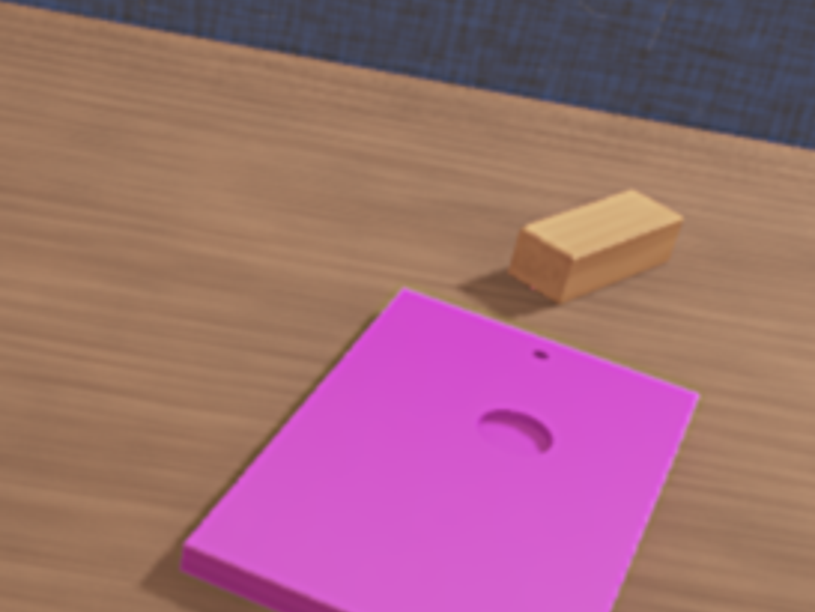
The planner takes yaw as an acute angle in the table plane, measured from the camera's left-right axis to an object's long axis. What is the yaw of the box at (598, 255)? 46°
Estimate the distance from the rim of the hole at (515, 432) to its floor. 0.3 cm
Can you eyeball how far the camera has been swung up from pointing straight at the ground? 61°
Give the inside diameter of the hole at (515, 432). 2.1 cm
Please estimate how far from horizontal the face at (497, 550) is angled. 0°
